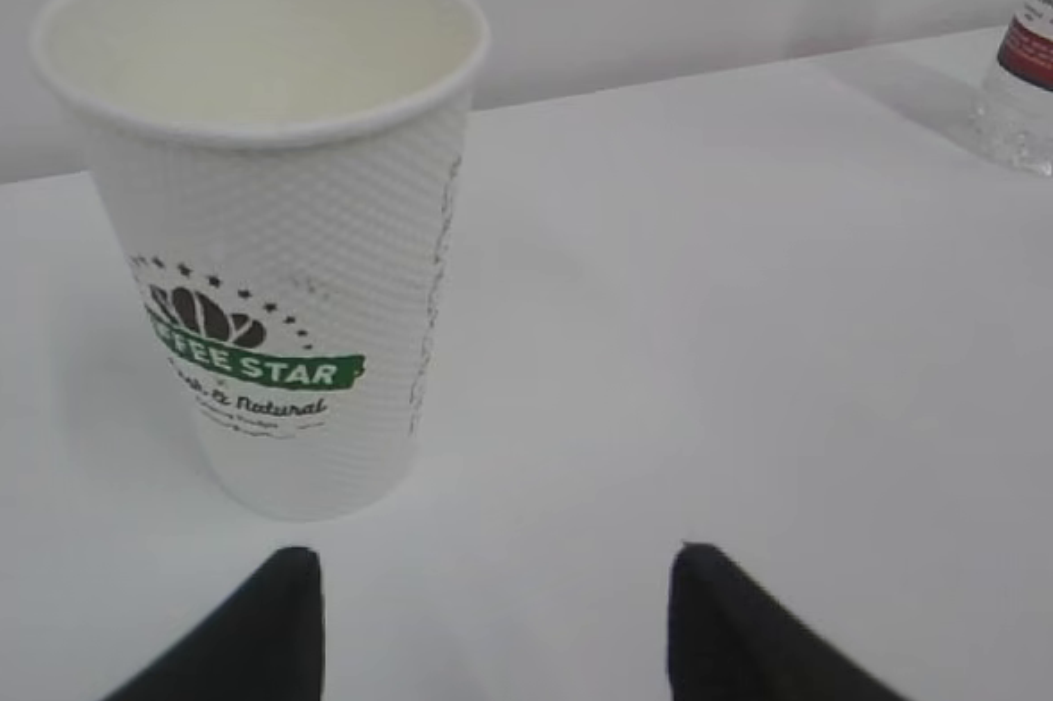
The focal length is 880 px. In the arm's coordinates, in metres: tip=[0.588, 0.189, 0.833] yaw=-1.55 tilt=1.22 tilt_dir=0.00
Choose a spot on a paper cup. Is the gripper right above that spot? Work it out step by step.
Paper cup: at (286, 249)
Where the gripper would land: below the picture
Gap right in the picture: about -0.040 m
Gap up in the picture: about 0.063 m
Picture right, in the arm's axes = (cos(yaw), sin(yaw)) = (cos(-1.55), sin(-1.55)) = (0.021, -1.000)
Picture up, in the arm's axes = (-sin(yaw), cos(yaw)) = (1.000, 0.021)
Move = gap right * picture right + gap up * picture up = -0.040 * (0.021, -1.000) + 0.063 * (1.000, 0.021) = (0.062, 0.041) m
Goal = tip + move = (0.588, 0.189) + (0.062, 0.041) = (0.650, 0.230) m
Distance to move = sqrt(0.062^2 + 0.041^2) = 0.074 m
Lined up (within 0.02 m)? 0.074 >= 0.02, so no
